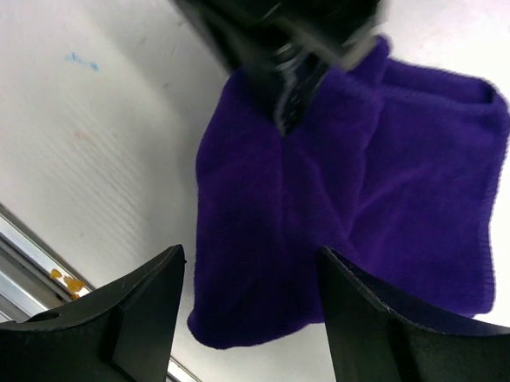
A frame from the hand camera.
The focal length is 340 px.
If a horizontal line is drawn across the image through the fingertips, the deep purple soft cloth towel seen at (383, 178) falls above it.
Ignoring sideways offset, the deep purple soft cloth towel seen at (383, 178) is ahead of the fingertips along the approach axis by 5.6 centimeters.
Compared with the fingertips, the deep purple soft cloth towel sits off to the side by 7.5 centimeters to the right.
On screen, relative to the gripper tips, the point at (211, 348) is lower.
